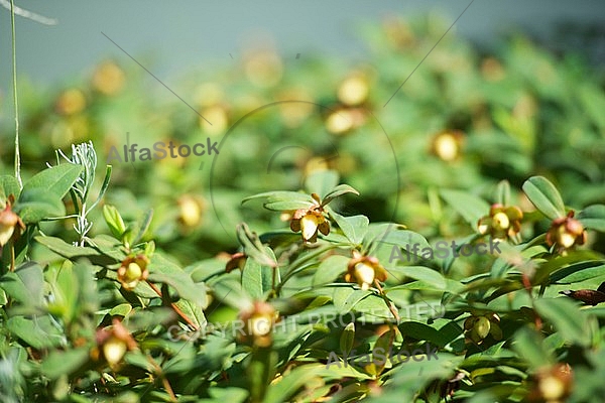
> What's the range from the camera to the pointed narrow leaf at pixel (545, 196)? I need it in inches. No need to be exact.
About 25 in from the camera.
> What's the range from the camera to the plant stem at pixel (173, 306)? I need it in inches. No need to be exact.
About 24 in from the camera.
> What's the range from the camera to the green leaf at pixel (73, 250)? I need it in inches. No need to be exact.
About 23 in from the camera.
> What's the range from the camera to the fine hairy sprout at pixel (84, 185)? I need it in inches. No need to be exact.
About 25 in from the camera.
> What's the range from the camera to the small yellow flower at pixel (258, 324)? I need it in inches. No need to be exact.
About 21 in from the camera.
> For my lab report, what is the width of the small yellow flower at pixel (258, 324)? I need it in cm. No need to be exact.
2 cm or so.
